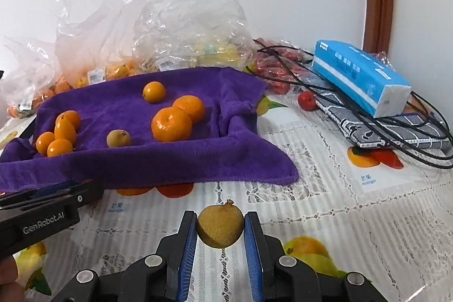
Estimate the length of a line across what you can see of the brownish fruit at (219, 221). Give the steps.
Physical size ≈ 2.3 cm
Endpoints: (214, 204), (227, 247)
Size in pixels = sqrt((227 - 214)^2 + (247 - 204)^2) = 45 px
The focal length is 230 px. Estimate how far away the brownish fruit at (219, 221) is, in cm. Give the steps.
Depth = focal length * physical size / size in pixels = 230 * 2.3 / 45 = 11.8 cm
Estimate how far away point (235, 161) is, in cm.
20.0
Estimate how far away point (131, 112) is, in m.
0.314
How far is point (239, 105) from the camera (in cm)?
22.2
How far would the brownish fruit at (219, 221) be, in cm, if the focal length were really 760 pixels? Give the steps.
Depth = focal length * physical size / size in pixels = 760 * 2.3 / 45 = 38.8 cm
